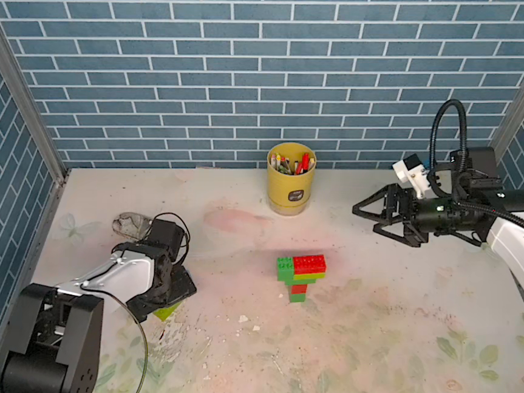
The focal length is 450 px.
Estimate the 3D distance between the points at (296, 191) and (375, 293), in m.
0.293
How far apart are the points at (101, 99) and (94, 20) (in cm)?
20.5
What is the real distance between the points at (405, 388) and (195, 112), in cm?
77.8
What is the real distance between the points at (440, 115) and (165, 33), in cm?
59.3
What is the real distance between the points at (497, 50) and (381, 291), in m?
0.599
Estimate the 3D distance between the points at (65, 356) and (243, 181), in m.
0.791
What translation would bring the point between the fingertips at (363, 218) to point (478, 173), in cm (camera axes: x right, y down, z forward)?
13.6, -6.9, -14.4
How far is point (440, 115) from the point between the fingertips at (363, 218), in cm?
21.7
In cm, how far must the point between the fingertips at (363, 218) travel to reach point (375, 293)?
26.2
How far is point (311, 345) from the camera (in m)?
0.926
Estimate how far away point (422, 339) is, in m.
0.931
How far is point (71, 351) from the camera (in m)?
0.481
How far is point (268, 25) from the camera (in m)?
0.954
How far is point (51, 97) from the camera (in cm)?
108.8
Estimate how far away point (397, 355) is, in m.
0.912
